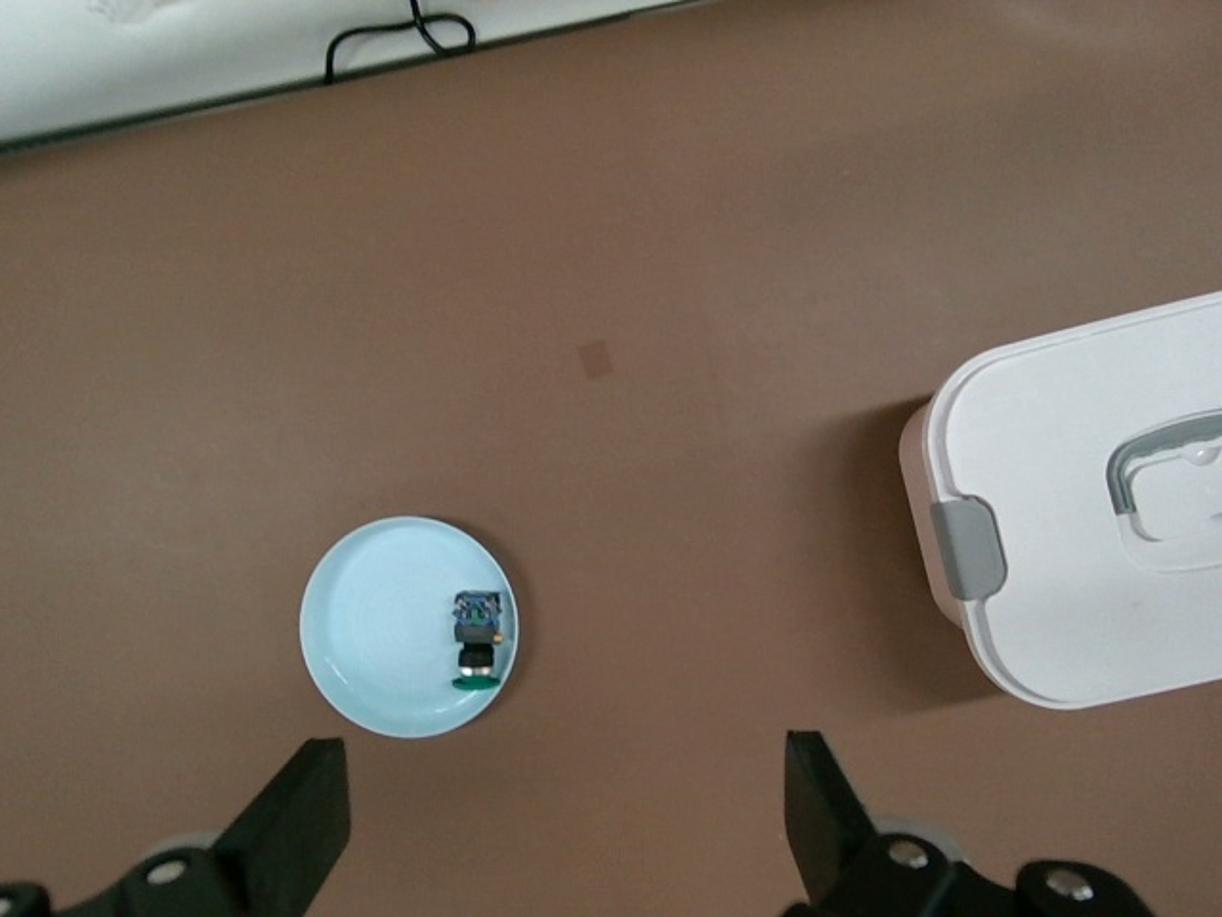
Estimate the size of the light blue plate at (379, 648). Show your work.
True size ≈ 18.3 cm
Edge pixels: (408, 518), (408, 736)
Size in the image = 736 − 518 = 218 px
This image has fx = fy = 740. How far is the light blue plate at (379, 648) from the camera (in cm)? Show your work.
Depth = focal length × true size / size in the image = 740 × 18.3 / 218 = 62.1 cm
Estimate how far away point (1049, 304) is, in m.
0.620
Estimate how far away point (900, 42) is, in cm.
62.6
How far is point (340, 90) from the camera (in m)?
0.643
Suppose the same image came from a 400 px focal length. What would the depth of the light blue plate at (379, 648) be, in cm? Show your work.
Depth = focal length × true size / size in the image = 400 × 18.3 / 218 = 33.6 cm
